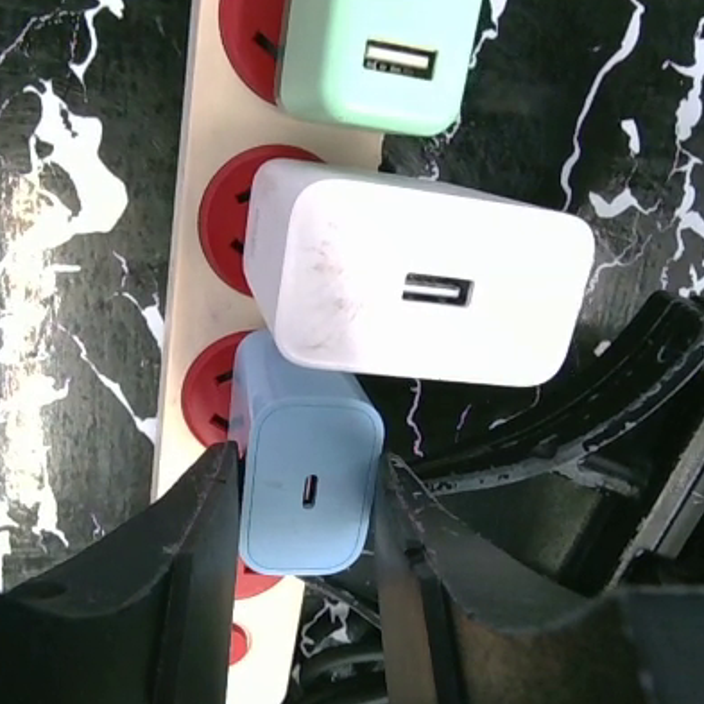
How far would my fingertips travel in a straight line to get to the green adapter seen at (x=382, y=17)?
Options: 0.502 metres | 0.088 metres | 0.157 metres | 0.281 metres
0.088 metres
Gripper aimed at the white plug seen at (x=382, y=274), within 0.02 metres?
Options: No | Yes
No
Please estimate how far the white plug seen at (x=382, y=274) lies ahead of the gripper tips along its pointing axis. (in m)
0.008 metres
Estimate the distance from the fingertips to the blue plug seen at (x=307, y=429). (in m)
0.016 metres
